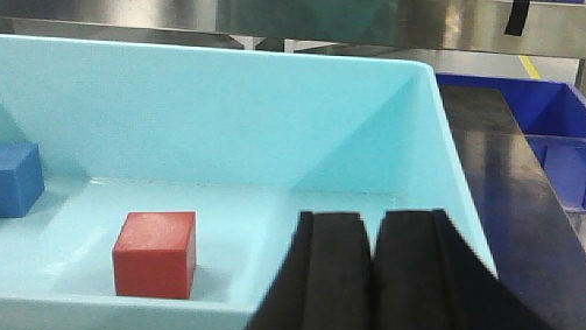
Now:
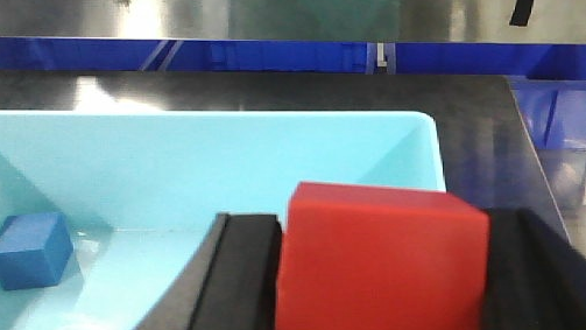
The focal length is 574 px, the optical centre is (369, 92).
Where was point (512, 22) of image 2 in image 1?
[506, 31]
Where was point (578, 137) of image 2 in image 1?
[568, 198]
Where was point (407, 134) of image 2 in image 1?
[403, 85]
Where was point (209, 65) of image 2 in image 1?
hidden
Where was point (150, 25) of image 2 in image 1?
[150, 13]
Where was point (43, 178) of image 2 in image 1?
[24, 112]
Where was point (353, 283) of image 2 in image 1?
out of view
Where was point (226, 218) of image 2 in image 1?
on the gripper
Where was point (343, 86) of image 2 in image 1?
hidden
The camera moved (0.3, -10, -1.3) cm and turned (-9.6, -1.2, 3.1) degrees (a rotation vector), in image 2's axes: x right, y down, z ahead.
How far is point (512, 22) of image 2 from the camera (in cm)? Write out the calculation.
In image 1: (506, 31)
Lens distortion: small
Corrected for the turn = (506, 31) rotated by (9.6, 1.2, -3.1) degrees = (517, -78)
Parallax in y = -78 - 22 = -100 px
Pixels from centre = -78 - 92 = -170 px
Depth = (focal length * move down - pixels from centre * move ahead) / parallax = (574 * (-10) - (-170) * (-1.3)) / (-100) = (-5740 - 221) / (-100) = -5961 / (-100) = 59.6 cm
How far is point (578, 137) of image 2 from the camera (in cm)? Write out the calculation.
In image 1: (568, 198)
Lens distortion: small
Corrected for the turn = (568, 198) rotated by (9.6, 1.2, -3.1) degrees = (581, 90)
Parallax in y = 90 - 137 = -47 px
Pixels from centre = 90 - 92 = -2 px
Depth = (focal length * move down - pixels from centre * move ahead) / parallax = (574 * (-10) - (-2) * (-1.3)) / (-47) = (-5740 - 2.6) / (-47) = -5742.6 / (-47) = 122.2 cm
